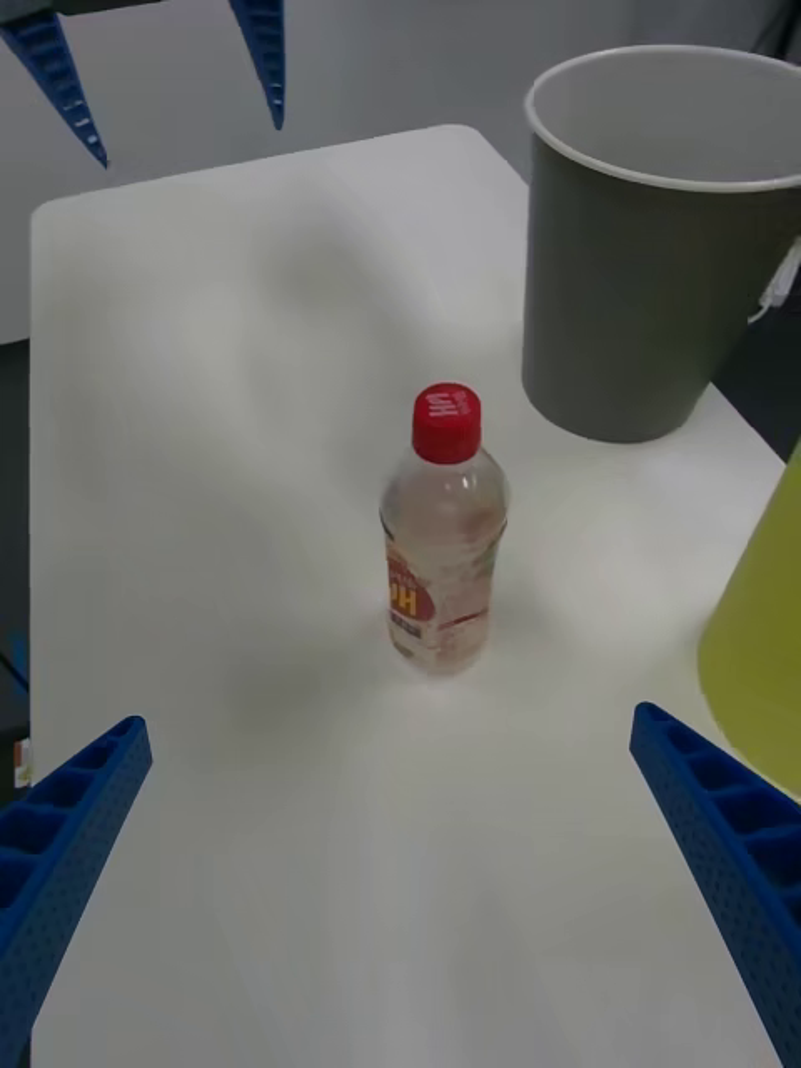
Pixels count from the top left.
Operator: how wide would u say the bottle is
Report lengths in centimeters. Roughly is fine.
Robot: 6 cm.
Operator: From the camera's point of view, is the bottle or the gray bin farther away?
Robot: The gray bin.
